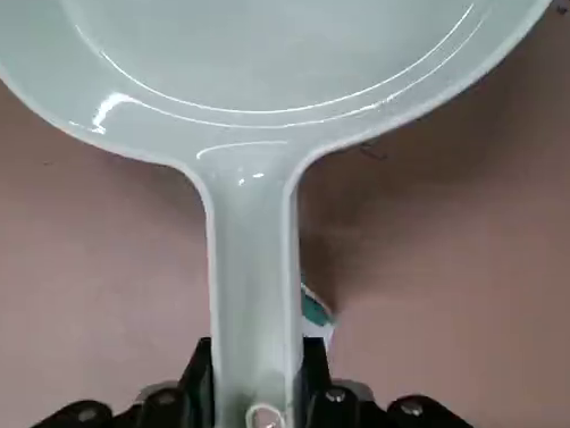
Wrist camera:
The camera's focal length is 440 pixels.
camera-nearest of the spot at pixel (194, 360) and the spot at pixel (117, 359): The spot at pixel (194, 360)
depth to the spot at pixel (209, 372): 0.13 m
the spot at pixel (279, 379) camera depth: 0.14 m
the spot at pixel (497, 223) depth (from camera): 0.20 m
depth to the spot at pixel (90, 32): 0.19 m
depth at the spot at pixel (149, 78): 0.19 m
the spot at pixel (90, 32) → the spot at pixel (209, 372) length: 0.15 m
